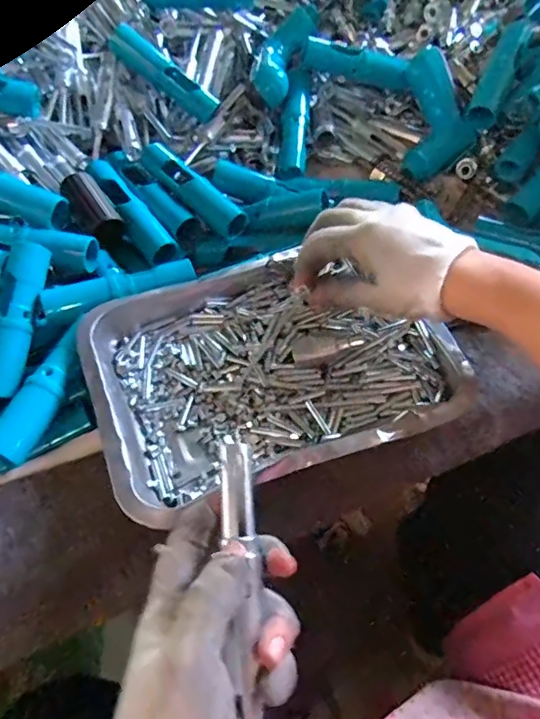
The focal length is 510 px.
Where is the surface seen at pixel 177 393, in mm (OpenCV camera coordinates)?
(-68, 25, 378)

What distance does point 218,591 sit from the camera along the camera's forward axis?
0.751ft

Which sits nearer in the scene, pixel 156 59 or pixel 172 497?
pixel 172 497

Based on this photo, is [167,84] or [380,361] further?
[167,84]

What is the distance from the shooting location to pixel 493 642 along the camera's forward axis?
0.447 meters

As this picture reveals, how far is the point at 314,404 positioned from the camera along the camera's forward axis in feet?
1.205

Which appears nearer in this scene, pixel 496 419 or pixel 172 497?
pixel 172 497

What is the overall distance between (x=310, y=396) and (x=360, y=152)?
1.117 feet

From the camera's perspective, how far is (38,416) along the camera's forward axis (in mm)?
371

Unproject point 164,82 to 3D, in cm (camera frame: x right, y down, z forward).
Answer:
(-11.0, -28.8, 53.5)

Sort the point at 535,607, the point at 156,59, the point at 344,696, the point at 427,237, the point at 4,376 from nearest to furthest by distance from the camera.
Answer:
the point at 427,237, the point at 4,376, the point at 535,607, the point at 156,59, the point at 344,696

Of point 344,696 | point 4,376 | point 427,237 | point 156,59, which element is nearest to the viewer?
point 427,237

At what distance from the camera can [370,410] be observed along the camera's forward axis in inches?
14.26

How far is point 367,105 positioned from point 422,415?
395 millimetres

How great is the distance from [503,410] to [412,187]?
0.836 ft

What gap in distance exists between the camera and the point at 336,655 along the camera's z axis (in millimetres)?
816

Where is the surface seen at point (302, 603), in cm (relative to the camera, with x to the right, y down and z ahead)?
(5.3, 40.2, 84.4)

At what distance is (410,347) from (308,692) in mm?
664

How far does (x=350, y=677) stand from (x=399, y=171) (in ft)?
2.434

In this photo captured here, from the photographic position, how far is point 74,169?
501 millimetres

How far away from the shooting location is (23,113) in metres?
0.513

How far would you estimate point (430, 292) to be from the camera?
32.9cm

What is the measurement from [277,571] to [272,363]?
0.164 m
